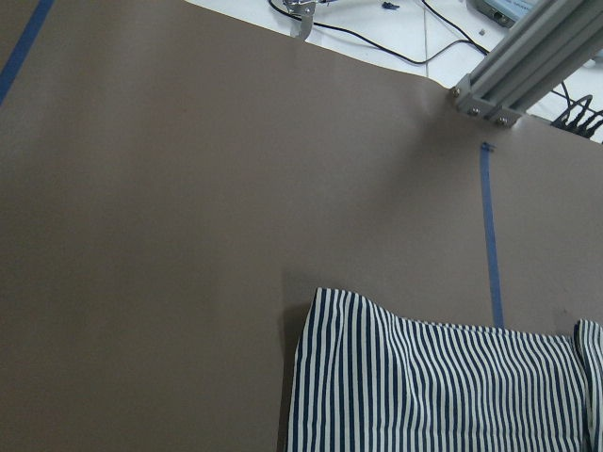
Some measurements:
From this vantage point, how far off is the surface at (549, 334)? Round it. ~37 centimeters
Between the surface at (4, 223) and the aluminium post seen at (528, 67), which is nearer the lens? The surface at (4, 223)
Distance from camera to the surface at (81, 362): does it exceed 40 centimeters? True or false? False
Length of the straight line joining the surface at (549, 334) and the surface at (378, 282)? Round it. ~16 centimeters
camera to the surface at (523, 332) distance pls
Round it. ~36 centimeters
